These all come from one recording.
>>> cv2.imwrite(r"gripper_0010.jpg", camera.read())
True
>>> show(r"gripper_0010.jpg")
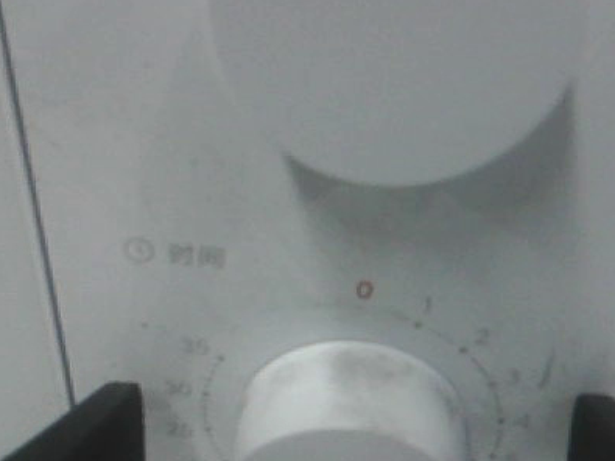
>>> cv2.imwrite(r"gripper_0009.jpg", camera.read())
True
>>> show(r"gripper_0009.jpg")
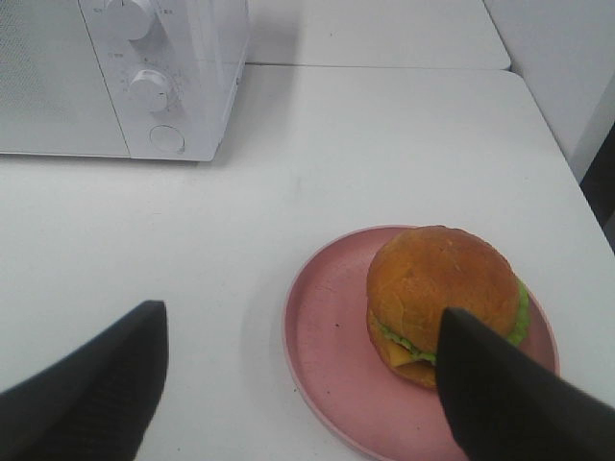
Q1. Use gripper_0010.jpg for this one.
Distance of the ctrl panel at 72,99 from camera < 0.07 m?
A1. No

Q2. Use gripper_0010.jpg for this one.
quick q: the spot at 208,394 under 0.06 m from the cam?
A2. No

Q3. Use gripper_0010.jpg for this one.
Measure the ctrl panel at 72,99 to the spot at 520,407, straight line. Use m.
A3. 0.078 m

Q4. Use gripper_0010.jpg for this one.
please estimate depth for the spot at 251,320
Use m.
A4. 0.114 m

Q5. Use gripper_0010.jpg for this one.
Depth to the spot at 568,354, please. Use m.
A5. 0.112 m

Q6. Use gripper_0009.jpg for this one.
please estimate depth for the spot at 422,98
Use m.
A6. 0.633 m

